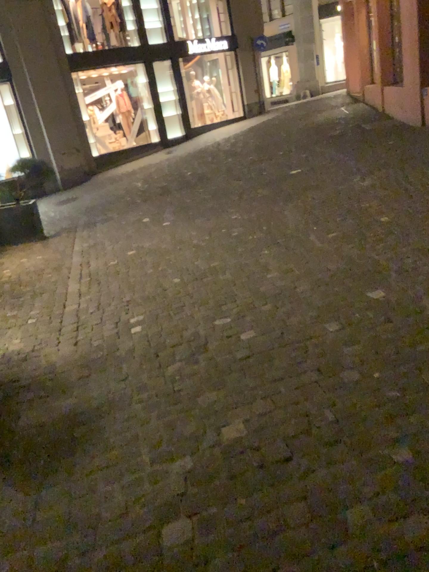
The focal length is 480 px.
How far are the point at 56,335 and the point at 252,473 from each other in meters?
2.25

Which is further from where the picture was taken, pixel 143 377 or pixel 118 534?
pixel 143 377

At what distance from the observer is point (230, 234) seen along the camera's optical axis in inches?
194

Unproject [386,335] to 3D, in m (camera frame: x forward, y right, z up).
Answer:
(2.42, 0.87, -0.28)

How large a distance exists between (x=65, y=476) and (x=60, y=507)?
0.18m

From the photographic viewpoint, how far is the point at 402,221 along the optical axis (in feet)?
13.2

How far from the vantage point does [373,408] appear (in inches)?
75.8

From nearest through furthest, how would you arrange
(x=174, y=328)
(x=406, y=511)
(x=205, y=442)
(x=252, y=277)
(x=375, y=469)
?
(x=406, y=511) → (x=375, y=469) → (x=205, y=442) → (x=174, y=328) → (x=252, y=277)

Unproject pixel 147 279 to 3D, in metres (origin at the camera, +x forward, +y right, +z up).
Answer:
(4.29, -0.59, 0.00)

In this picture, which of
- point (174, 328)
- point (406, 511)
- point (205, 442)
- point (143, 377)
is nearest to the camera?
point (406, 511)

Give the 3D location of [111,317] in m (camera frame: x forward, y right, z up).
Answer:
(3.64, -0.77, -0.29)

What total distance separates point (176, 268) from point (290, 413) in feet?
8.30

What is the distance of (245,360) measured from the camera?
2541 mm

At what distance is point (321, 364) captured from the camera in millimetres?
2326

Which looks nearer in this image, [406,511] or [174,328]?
[406,511]

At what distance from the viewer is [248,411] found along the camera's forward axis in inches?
83.2

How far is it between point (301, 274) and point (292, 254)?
1.57ft

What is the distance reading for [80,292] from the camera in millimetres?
4422

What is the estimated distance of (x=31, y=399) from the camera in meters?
2.69

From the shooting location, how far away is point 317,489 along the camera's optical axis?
1619mm

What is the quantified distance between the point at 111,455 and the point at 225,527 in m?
0.68

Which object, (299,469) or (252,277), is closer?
(299,469)

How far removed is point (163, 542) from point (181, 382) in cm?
98
